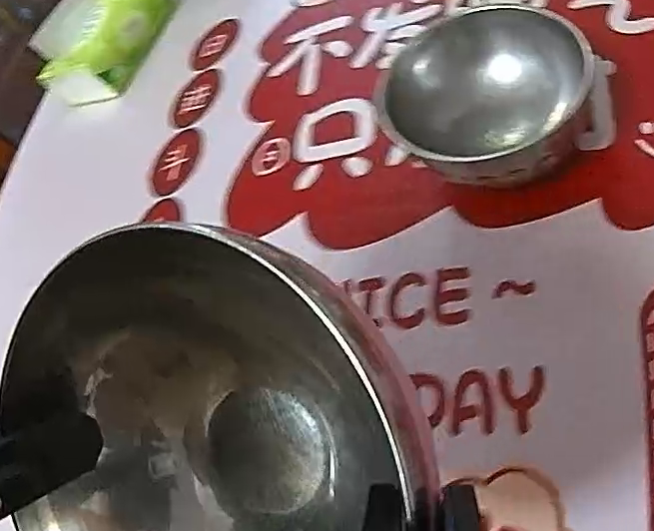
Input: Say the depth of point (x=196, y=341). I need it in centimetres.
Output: roughly 15.3 centimetres
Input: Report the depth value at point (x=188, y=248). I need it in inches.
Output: roughly 5.4 inches
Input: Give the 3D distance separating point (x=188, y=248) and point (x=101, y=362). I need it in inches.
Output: roughly 1.8 inches
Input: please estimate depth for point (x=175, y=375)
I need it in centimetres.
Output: roughly 15.7 centimetres
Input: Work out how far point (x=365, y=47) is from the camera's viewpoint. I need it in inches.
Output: roughly 17.1 inches
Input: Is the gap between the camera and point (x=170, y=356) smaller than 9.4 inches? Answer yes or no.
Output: yes
